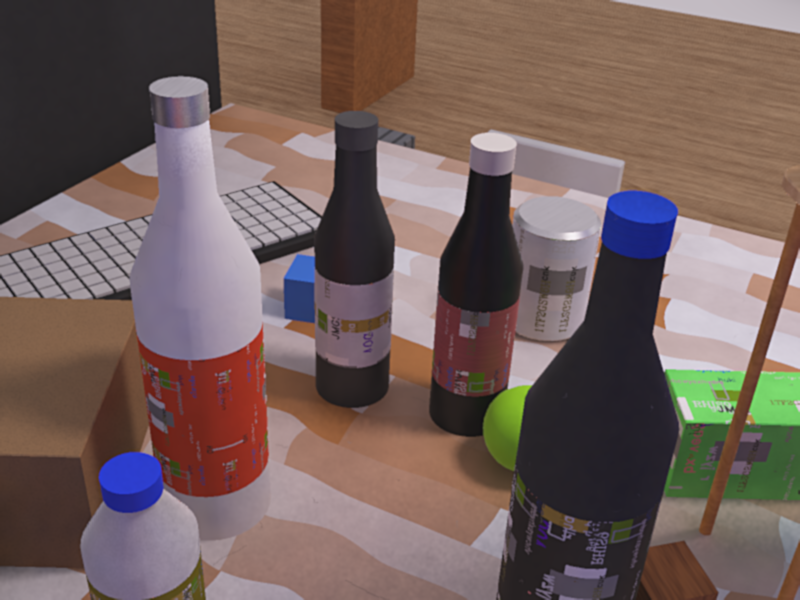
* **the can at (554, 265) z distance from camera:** 0.795 m
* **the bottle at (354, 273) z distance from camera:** 0.688 m
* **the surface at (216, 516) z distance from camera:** 0.625 m
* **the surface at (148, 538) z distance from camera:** 0.479 m
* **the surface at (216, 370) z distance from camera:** 0.562 m
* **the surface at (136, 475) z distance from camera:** 0.477 m
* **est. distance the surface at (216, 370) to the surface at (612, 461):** 0.242 m
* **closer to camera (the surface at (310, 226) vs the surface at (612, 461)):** the surface at (612, 461)
